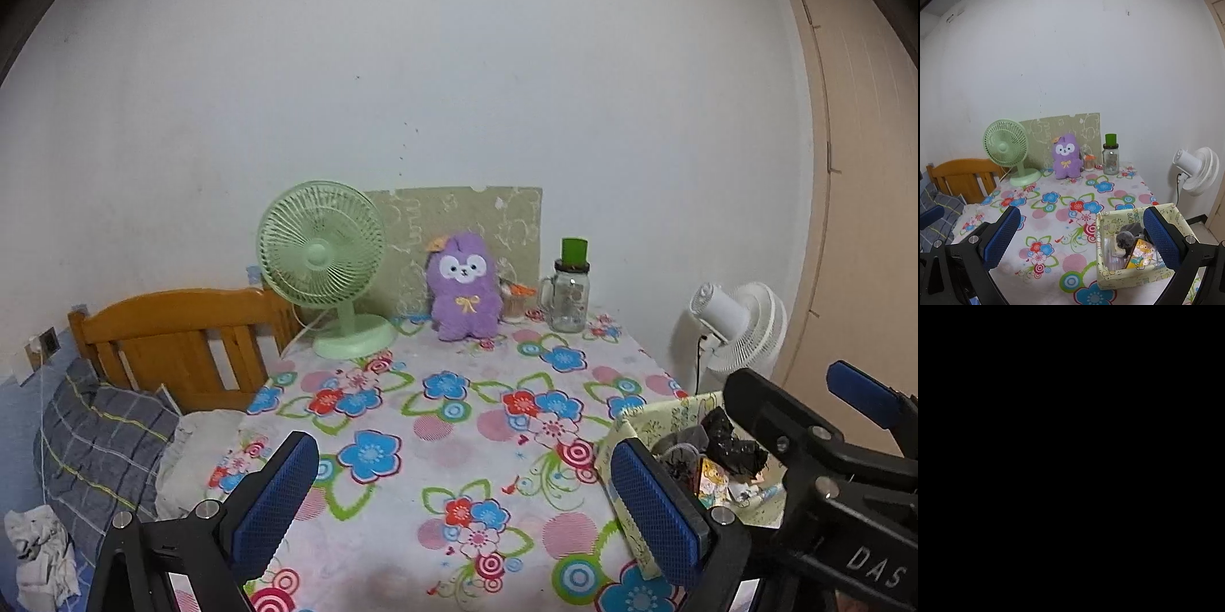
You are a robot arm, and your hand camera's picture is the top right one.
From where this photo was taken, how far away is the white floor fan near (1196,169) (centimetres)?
Estimated at 61.9 centimetres.
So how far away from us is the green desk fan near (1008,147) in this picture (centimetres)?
Around 55.6 centimetres.
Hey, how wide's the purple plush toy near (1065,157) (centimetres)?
Probably around 13.1 centimetres.
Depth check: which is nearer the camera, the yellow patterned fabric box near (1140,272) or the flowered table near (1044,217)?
The yellow patterned fabric box, by the look of it.
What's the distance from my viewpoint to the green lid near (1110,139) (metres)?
0.642 metres or so.
